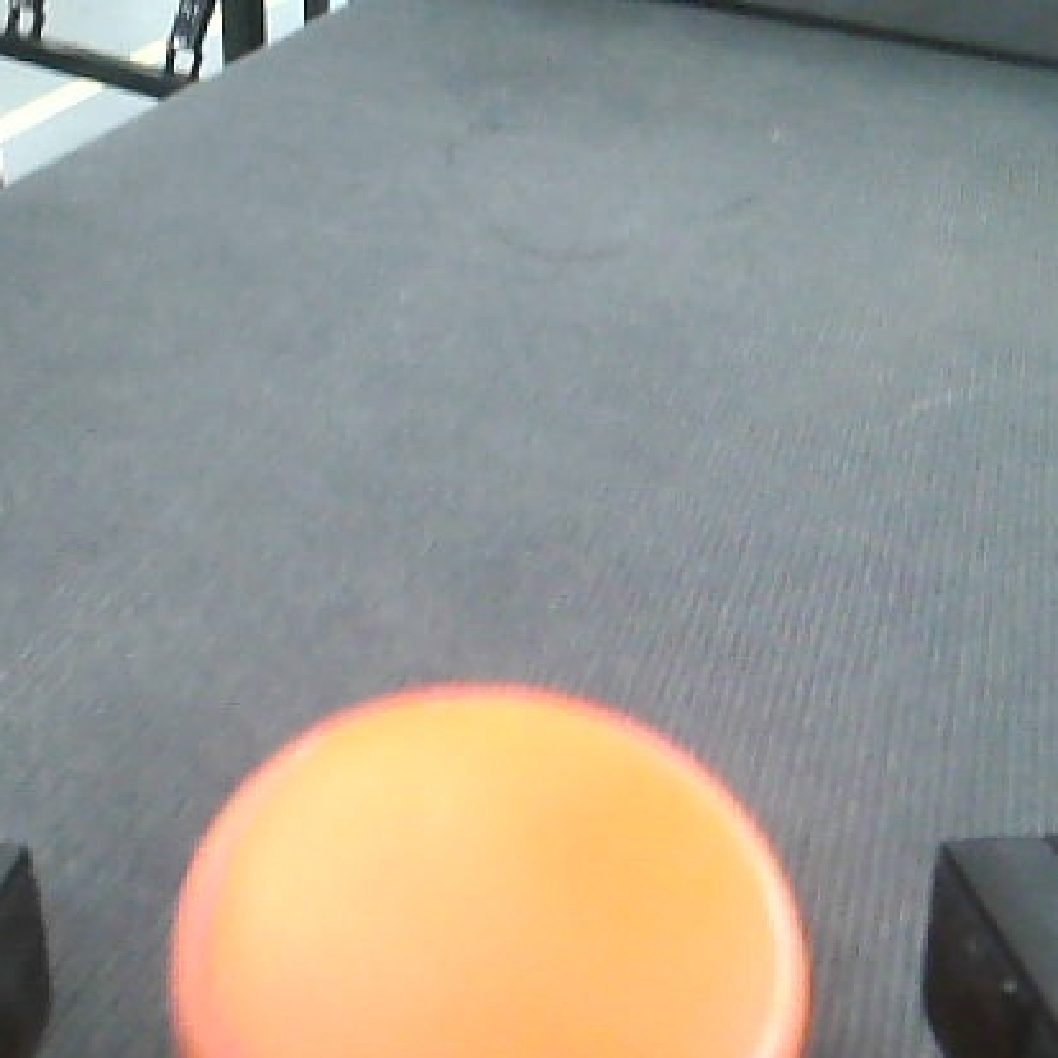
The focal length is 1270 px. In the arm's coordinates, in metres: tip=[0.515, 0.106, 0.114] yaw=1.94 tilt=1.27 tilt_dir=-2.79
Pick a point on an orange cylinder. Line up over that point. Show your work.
Orange cylinder: at (494, 934)
Where the gripper would land: (480, 874)
Offset right in the picture ≈ -0.001 m
Offset up in the picture ≈ -0.023 m
Picture right, in the arm's axes = (cos(yaw), sin(yaw)) = (cos(1.94), sin(1.94)) = (-0.361, 0.933)
Picture up, in the arm's axes = (-sin(yaw), cos(yaw)) = (-0.933, -0.361)
Move = offset right × picture right + offset up × picture up = -0.001 × (-0.361, 0.933) + (-0.023) × (-0.933, -0.361) = (0.022, 0.007) m
Target = tip + move = (0.515, 0.106) + (0.022, 0.007) = (0.537, 0.113) m
Length of the move = √(0.022² + 0.007²) = 0.023 m
Lined up already (within 0.02 m)? 0.023 ≥ 0.02, so no
